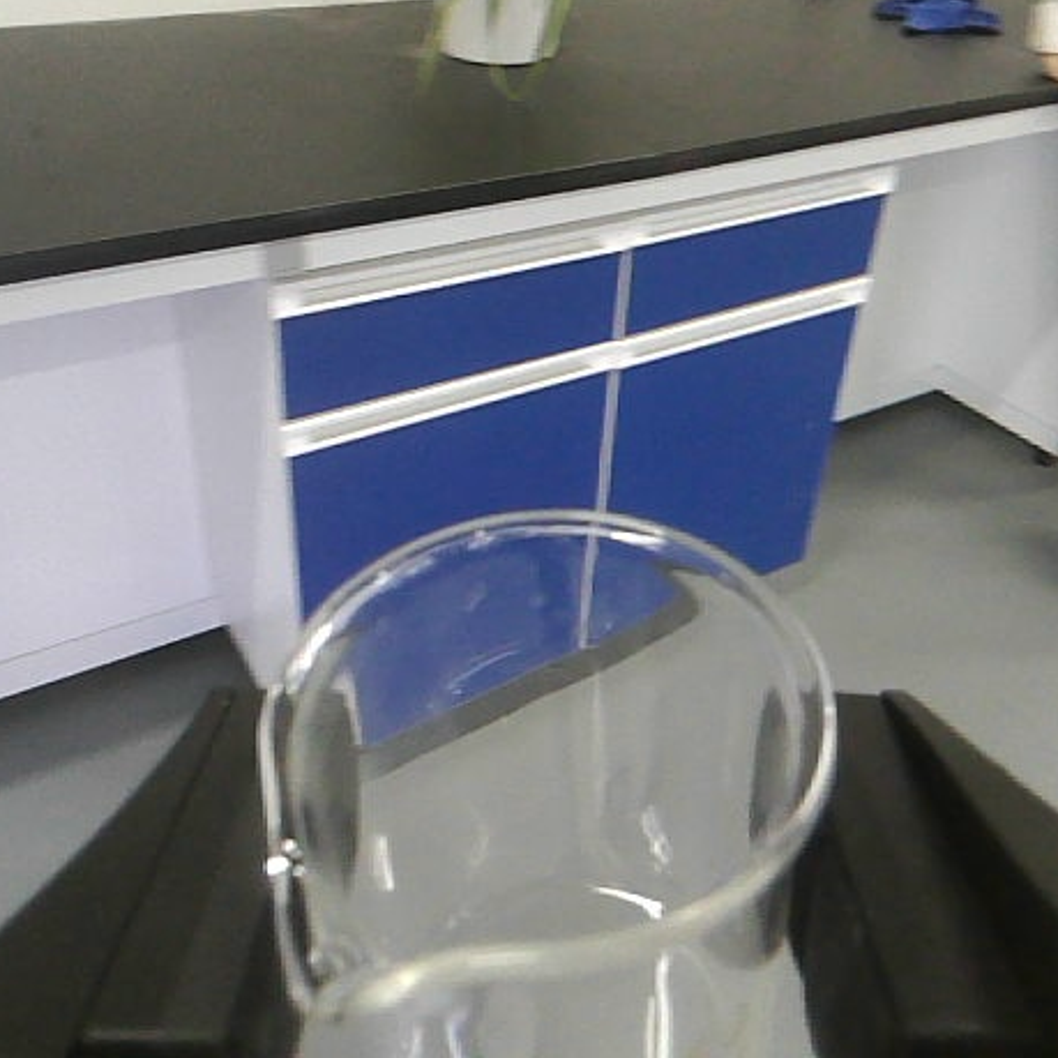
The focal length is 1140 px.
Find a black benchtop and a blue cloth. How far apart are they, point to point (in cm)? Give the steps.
Black benchtop: at (100, 160), depth ≈ 101.6 cm
Blue cloth: at (932, 1), depth ≈ 163.1 cm
Difference across the image ≈ 101.4 cm
Depth difference = 163.1 - 101.6 = 61.5 cm
Distance = √(difference across the image² + depth difference²) = √(101.4² + 61.5²) = 118.6 cm
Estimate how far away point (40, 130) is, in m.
1.08
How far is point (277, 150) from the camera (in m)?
1.06
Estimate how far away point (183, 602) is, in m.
1.52
